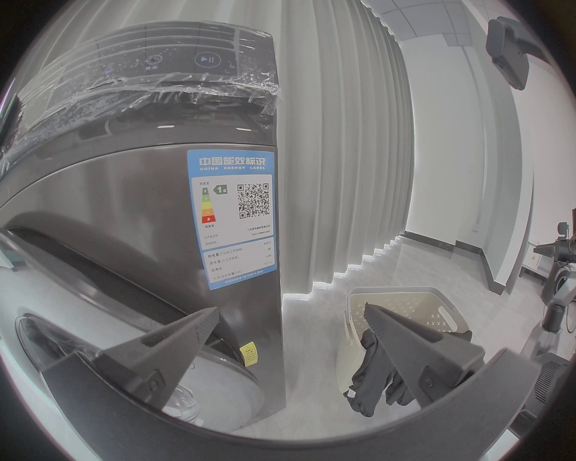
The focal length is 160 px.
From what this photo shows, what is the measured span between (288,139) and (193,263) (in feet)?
2.317

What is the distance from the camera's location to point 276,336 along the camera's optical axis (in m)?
0.186

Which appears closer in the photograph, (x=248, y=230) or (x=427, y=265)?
(x=248, y=230)

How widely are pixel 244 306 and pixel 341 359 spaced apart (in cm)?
51.6

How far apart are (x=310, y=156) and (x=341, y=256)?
0.714m

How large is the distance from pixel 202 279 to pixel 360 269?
1304mm

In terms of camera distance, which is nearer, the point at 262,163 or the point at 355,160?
the point at 262,163

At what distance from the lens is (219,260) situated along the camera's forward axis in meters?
0.119

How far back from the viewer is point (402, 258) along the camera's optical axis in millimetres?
1330

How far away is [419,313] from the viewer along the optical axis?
45.0 centimetres

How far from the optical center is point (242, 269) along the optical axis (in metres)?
0.132

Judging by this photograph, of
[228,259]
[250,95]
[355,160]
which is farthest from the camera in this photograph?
[355,160]

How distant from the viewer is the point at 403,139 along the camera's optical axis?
1.271m

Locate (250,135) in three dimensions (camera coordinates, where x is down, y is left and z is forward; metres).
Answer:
(-0.072, 0.028, 0.105)

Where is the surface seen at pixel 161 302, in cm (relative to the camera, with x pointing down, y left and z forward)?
(5.8, 10.0, 9.5)

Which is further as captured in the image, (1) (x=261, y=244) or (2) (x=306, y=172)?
(2) (x=306, y=172)

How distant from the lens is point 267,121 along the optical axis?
10.8 cm

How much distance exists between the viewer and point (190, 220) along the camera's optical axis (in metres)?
0.099

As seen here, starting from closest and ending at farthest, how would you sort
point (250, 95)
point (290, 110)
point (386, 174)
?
point (250, 95), point (290, 110), point (386, 174)

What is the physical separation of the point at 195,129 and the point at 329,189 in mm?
813

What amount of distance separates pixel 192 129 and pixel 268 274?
0.136 meters

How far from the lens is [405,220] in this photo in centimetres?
179.9

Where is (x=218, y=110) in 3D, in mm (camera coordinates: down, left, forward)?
(-83, 48, 86)
